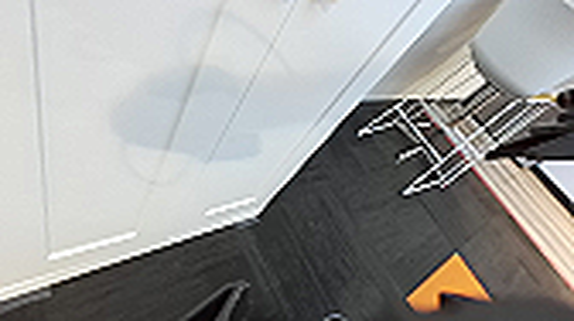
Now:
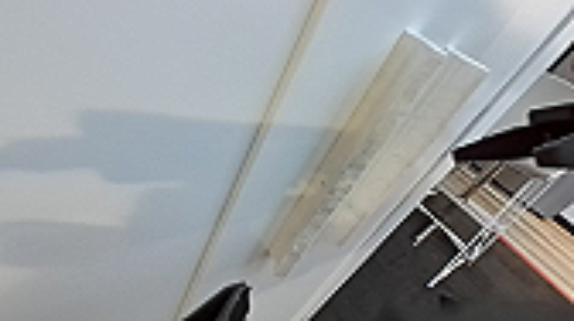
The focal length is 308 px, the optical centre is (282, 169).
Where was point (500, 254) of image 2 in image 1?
[473, 185]
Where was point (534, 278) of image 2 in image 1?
[498, 209]
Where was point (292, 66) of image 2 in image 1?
out of view
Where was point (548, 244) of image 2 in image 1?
[520, 188]
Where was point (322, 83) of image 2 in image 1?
out of view
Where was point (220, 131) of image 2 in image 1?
out of view
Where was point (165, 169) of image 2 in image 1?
out of view
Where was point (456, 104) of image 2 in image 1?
out of view
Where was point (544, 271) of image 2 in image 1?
[508, 206]
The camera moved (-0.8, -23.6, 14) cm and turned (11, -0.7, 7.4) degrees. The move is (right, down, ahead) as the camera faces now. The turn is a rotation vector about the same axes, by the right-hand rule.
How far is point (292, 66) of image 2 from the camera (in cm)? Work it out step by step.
In image 1: out of view, so can't triangulate
Depth ≈ 14.4 cm
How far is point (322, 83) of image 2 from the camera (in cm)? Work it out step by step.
In image 1: out of view, so can't triangulate
Depth ≈ 16.5 cm
